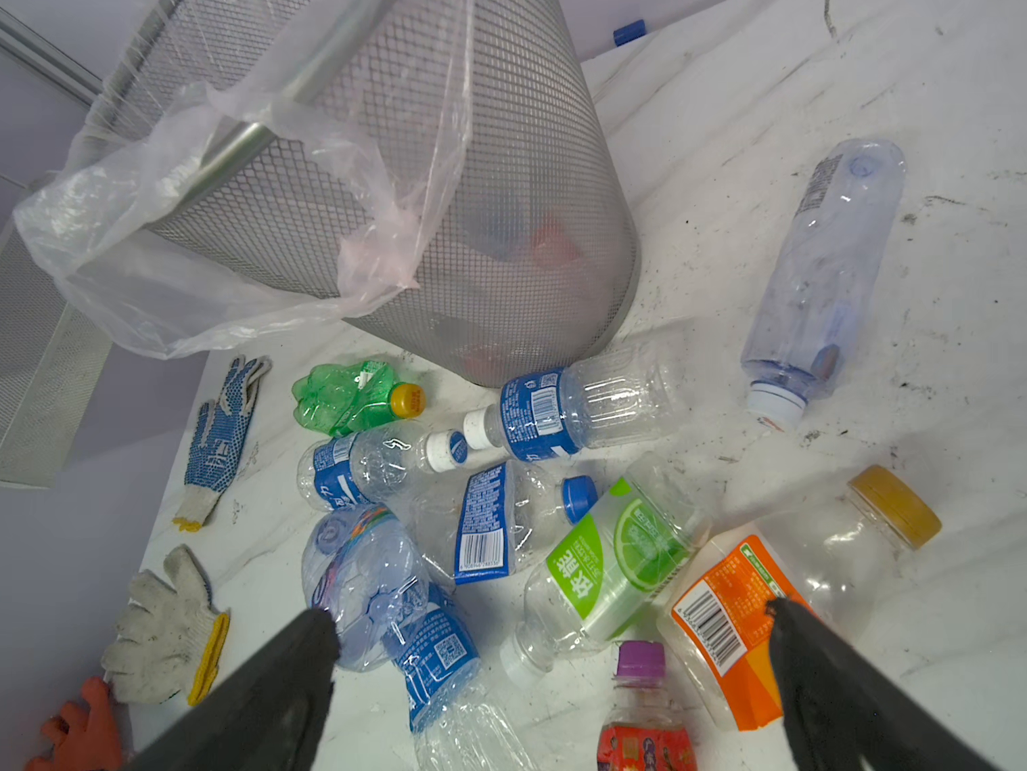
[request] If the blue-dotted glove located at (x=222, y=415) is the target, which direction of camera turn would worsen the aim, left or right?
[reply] Right
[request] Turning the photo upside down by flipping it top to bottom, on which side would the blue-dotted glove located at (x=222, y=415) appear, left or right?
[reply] Left
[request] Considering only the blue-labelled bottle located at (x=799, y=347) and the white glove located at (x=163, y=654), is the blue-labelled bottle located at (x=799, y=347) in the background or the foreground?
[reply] The foreground
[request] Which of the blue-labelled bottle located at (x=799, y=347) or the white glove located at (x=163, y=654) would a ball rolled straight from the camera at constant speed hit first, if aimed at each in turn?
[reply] The blue-labelled bottle
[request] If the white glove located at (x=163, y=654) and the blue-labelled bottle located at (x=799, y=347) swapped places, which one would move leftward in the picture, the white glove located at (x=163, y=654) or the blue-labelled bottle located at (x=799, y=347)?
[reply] The blue-labelled bottle
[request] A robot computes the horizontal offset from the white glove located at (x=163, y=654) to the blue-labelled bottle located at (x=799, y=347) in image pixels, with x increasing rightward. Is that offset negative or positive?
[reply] Positive
